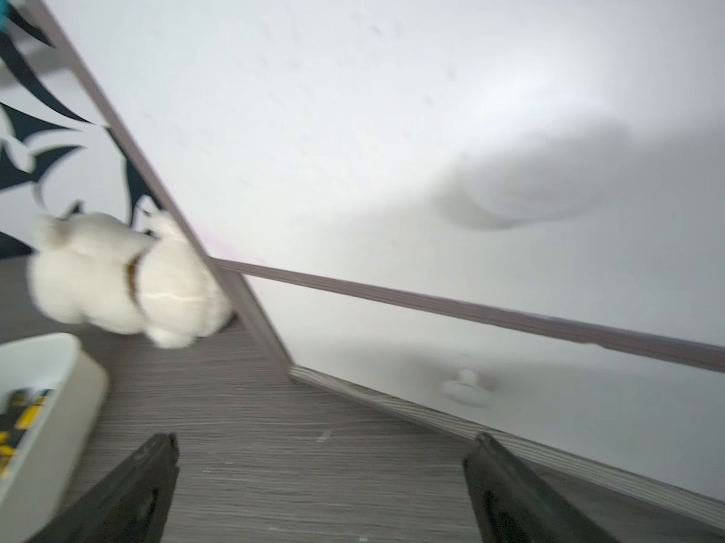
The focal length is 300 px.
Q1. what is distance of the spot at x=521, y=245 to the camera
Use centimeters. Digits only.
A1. 10.2

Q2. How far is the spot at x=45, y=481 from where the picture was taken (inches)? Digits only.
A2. 9.8

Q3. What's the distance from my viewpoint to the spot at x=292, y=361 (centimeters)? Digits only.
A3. 27.1

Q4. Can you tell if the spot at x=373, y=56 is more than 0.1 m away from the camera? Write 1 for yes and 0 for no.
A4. 0

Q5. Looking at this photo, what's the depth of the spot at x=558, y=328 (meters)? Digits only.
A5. 0.125

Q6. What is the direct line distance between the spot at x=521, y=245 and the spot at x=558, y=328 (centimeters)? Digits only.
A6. 4.3

